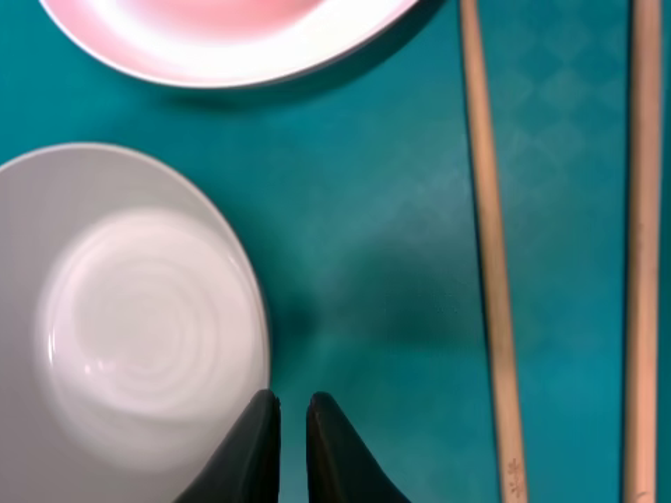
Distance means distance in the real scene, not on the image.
1. Now find how far the point at (408, 396) is from the point at (262, 34).
Approximately 14 centimeters
2. Could you check if the point at (408, 396) is closer to the camera than 10 centimeters?
No
3. Tell me if the point at (262, 34) is nearer to the camera than 10 centimeters.
No
4. How far is the point at (555, 440) located from the point at (475, 241)?
Approximately 7 centimeters
5. depth from camera for the point at (491, 222)
Approximately 16 centimeters
6. In this picture, how far from the camera is the point at (475, 241)?
Approximately 16 centimeters
7. I need the actual distance from the point at (501, 338) to the point at (491, 222), not the on-screen one.
Approximately 4 centimeters
8. From this vantage point, how far off is the point at (267, 74)?
Approximately 16 centimeters
